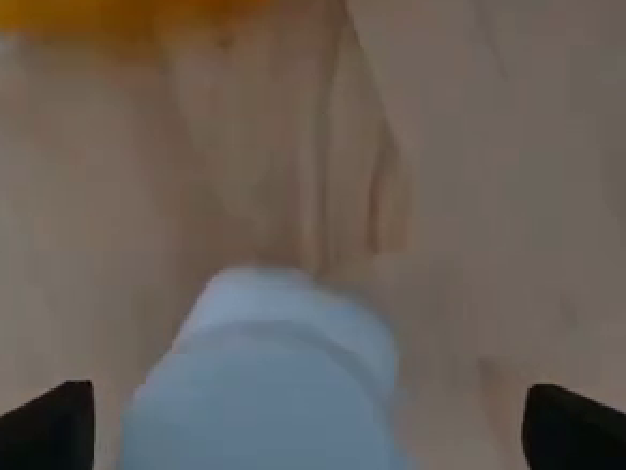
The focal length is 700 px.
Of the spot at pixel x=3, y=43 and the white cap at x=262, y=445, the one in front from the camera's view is the white cap at x=262, y=445.
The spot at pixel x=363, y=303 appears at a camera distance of 17.7 centimeters.
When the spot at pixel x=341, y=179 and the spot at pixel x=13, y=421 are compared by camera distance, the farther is the spot at pixel x=341, y=179.
